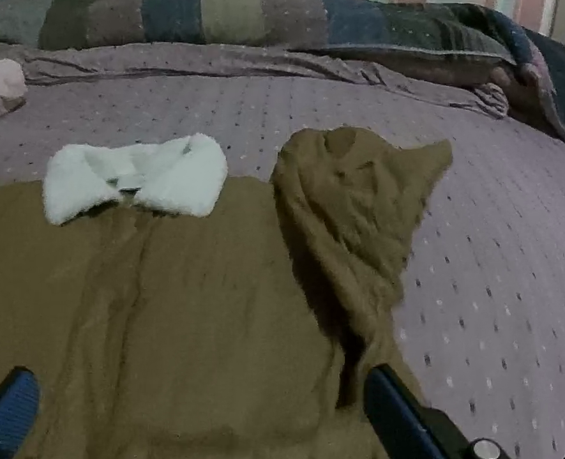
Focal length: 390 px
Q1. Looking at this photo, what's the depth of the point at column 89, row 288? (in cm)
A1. Roughly 35.5cm from the viewpoint.

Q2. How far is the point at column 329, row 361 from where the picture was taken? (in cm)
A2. 32.9cm.

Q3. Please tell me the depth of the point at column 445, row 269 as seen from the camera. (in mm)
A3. 474mm or so.

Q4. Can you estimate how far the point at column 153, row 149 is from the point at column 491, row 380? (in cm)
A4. Roughly 54.2cm.

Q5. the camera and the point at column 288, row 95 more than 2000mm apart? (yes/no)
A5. no

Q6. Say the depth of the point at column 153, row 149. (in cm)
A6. 55.6cm.

